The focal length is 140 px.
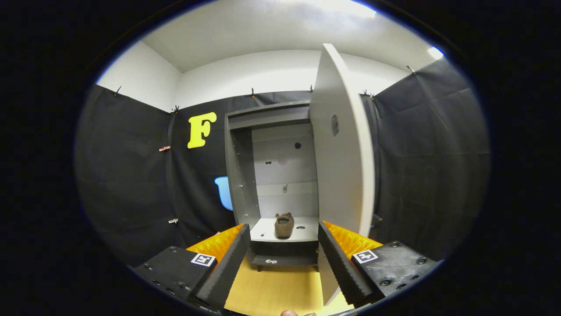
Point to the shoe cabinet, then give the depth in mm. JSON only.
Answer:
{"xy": [245, 175], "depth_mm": 679}

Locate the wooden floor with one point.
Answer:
(276, 289)

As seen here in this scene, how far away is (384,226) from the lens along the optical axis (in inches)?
34.64

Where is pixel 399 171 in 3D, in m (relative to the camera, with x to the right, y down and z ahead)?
(0.858, 0.069, 0.819)

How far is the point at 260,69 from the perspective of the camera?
104.8 cm

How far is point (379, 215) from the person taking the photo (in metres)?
0.948

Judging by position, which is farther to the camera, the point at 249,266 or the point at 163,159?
the point at 163,159

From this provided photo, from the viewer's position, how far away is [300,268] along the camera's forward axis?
22.83 inches

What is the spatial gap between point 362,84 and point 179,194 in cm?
196.2

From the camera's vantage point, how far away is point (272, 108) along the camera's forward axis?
0.506 metres

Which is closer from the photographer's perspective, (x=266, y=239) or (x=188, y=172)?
(x=266, y=239)

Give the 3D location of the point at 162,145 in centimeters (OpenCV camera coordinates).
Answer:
(-101.1, -17.9, 87.2)

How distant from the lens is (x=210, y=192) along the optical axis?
0.928 m

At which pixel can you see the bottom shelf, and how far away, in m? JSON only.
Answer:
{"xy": [265, 235], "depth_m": 0.555}

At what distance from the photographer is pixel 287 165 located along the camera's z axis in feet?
2.602

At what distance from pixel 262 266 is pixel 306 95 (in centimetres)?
139.3

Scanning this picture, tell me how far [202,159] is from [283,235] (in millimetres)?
820

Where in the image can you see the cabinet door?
[339,145]

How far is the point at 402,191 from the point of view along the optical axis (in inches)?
30.33

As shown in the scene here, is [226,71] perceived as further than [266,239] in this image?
Yes

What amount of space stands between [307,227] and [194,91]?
1.556 metres
